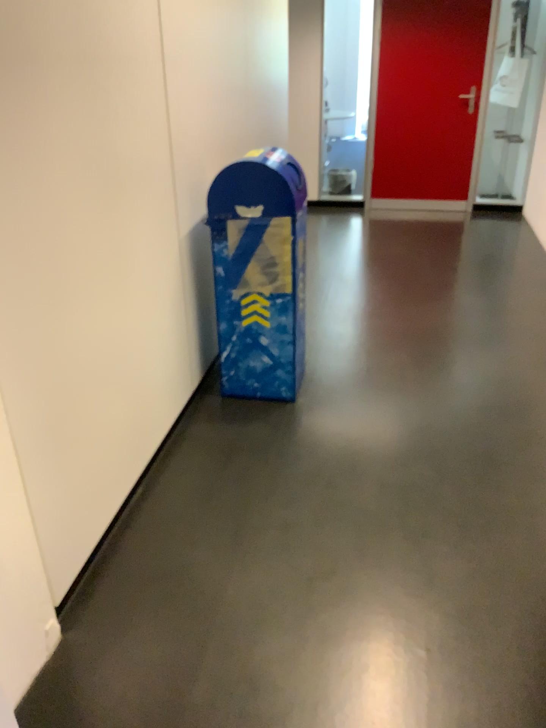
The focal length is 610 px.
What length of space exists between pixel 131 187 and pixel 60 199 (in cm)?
45

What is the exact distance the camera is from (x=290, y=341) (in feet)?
9.05

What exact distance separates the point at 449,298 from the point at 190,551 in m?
2.65

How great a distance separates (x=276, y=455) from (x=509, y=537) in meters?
0.93

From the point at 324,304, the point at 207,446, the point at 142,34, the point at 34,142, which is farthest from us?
the point at 324,304

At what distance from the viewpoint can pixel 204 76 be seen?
2.61 metres

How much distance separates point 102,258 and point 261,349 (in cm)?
110

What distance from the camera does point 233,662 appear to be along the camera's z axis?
65.3 inches

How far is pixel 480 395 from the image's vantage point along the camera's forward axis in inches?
114

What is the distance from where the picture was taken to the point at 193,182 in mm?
2613

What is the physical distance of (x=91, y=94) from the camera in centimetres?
170

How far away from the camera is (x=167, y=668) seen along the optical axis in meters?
1.64

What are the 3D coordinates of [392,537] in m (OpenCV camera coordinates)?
(0.41, 0.61, 2.08)

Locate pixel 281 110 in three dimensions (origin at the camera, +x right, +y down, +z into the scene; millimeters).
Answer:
(67, -1713, 4285)

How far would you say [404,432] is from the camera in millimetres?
2643

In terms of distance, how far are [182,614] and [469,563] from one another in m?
0.92

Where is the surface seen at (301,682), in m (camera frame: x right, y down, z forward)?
(0.08, 0.85, 1.60)

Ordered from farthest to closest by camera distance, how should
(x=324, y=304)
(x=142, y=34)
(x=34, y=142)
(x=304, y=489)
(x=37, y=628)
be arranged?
(x=324, y=304) → (x=304, y=489) → (x=142, y=34) → (x=37, y=628) → (x=34, y=142)

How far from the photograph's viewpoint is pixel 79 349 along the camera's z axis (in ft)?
5.70

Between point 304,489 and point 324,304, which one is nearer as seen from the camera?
point 304,489

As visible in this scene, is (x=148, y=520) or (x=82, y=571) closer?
(x=82, y=571)

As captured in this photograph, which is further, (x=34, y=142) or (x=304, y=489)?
(x=304, y=489)

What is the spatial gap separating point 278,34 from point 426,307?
2043 mm
